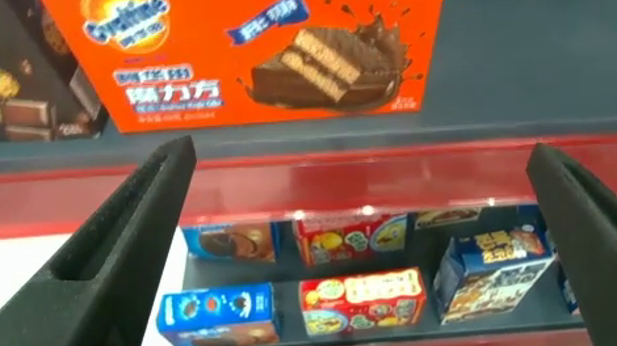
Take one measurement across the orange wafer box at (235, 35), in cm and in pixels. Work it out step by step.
Real span ~ 15.3 cm
Edges: (64, 35), (435, 35)
Span in the image = 435 - 64 = 371 px
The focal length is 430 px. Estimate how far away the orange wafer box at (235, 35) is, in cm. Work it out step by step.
Depth = focal length * real span / span in the image = 430 * 15.3 / 371 = 17.7 cm
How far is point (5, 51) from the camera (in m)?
0.175
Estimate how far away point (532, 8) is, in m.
0.270
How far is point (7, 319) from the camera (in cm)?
7.0
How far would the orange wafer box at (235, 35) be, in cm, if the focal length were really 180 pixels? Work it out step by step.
Depth = focal length * real span / span in the image = 180 * 15.3 / 371 = 7.4 cm
